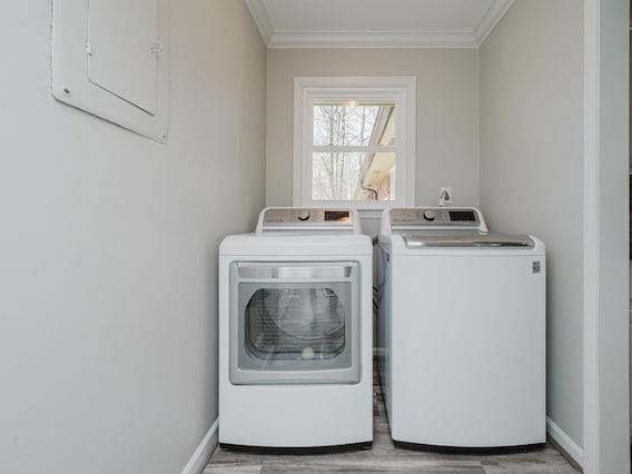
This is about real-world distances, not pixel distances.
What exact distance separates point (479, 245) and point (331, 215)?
0.97m

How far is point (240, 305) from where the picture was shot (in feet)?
4.93

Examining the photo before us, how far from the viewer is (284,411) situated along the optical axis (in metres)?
1.48

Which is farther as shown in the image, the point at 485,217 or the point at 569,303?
the point at 485,217

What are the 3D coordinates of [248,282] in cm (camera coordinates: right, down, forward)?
(-29, 20, 149)

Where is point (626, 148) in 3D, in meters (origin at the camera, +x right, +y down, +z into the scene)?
(1.22, -0.35, 1.28)

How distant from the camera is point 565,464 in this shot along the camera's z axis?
1412 mm

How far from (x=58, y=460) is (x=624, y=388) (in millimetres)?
1846

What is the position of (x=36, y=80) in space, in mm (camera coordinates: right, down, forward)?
(-542, -303, 684)

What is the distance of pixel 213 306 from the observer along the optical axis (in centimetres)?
157

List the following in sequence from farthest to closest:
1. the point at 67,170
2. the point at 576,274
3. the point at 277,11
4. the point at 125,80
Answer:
the point at 277,11
the point at 576,274
the point at 125,80
the point at 67,170

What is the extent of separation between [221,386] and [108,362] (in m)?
0.72

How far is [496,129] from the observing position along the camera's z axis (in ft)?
7.25

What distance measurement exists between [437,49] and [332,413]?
2586 millimetres

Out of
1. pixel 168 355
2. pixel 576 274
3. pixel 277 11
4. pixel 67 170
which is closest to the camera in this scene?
pixel 67 170

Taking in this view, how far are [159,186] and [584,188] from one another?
1627mm

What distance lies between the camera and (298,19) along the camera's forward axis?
2369mm

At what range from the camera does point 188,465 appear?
1.32m

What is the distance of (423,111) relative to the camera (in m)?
2.57

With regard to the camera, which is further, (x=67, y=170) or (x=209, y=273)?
(x=209, y=273)

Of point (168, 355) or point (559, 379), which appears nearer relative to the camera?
point (168, 355)

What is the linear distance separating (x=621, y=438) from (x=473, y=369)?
1.90 ft

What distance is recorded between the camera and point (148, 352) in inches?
41.5
